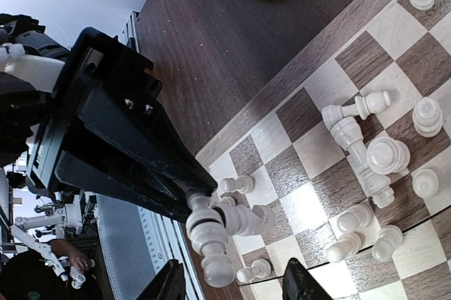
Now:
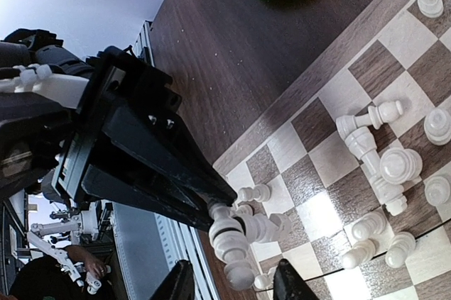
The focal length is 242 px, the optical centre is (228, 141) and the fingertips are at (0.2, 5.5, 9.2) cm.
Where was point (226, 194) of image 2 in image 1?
[206, 183]
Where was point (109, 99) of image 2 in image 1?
[84, 81]
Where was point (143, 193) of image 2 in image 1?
[117, 181]
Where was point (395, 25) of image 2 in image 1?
[384, 17]
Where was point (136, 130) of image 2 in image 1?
[111, 113]
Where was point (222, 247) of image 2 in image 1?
[199, 240]
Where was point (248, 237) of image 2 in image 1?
[228, 229]
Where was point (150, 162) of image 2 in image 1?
[124, 148]
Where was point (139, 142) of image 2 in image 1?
[113, 127]
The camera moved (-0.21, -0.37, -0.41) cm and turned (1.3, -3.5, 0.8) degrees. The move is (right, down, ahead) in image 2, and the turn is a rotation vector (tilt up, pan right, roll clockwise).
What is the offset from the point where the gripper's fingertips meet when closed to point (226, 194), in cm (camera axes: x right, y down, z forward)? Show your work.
In image 1: (206, 183)
Lens distortion: small
With the camera's turn undone = (206, 183) rotated by (-1.3, 3.5, -0.8) degrees = (221, 189)
Disparity in x = 221 − 226 = -5 px, too small to triangulate
Depth ≈ 12.5 cm
Right of the camera = (x − centre x) × depth ÷ focal length = (226 − 228) × 12.5 ÷ 242 = -0.1 cm
Down from the camera = (y − centre y) × depth ÷ focal length = (194 − 141) × 12.5 ÷ 242 = 2.7 cm
From the fingertips = (right, down, depth) − fingertips = (-0.1, 2.7, 12.5) − (0.2, 5.5, 9.2) = (-0.3, -2.8, 3.3) cm
Between the fingers? no
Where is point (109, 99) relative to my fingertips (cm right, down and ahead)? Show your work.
In image 1: (84, 81)
Lens distortion: too large to triangulate
Depth ≈ 11.6 cm
Right of the camera ≈ -6.3 cm
Down from the camera ≈ -2.2 cm
From the fingertips = (right, down, depth) − fingertips = (-6.3, -2.2, 11.6) − (0.2, 5.5, 9.2) = (-6.5, -7.7, 2.4) cm
Between the fingers? no
